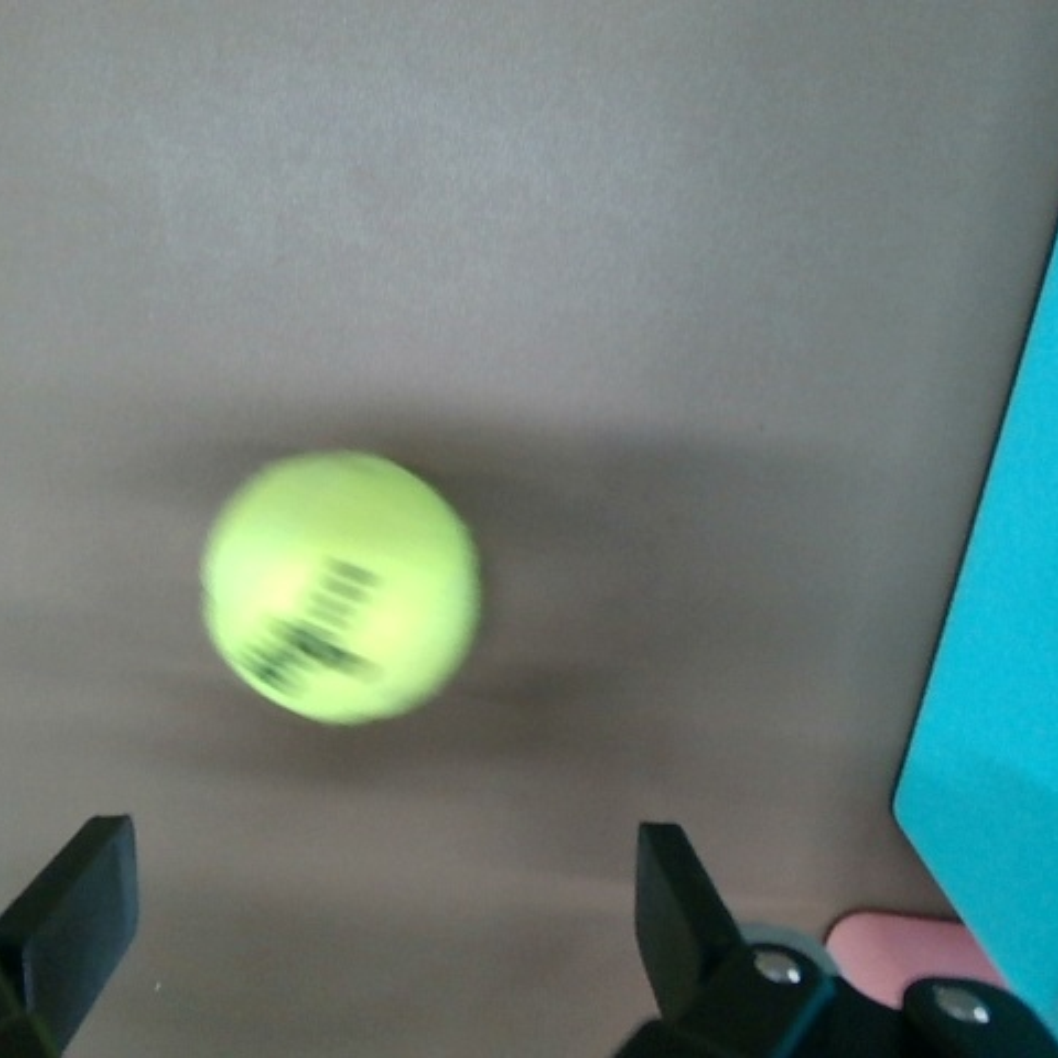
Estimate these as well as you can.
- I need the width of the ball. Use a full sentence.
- The width of the ball is 6.5 cm.
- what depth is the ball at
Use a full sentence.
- Measured from the camera, the ball is 18.2 cm away.
